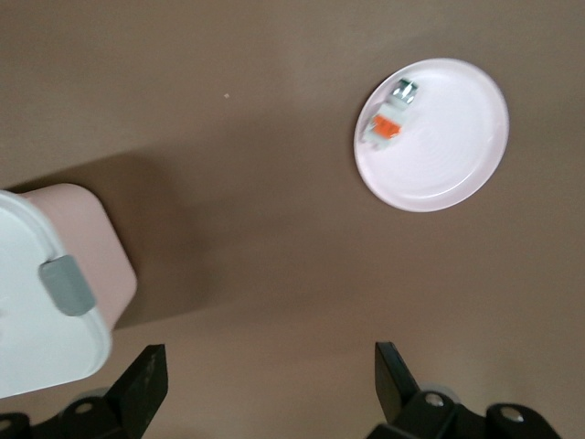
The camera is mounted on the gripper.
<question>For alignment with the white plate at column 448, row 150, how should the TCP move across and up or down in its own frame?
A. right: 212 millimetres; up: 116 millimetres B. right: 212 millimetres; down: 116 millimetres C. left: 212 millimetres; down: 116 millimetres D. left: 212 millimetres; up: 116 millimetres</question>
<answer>A</answer>
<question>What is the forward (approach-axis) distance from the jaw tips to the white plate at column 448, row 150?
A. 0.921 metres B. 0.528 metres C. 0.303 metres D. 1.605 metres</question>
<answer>C</answer>
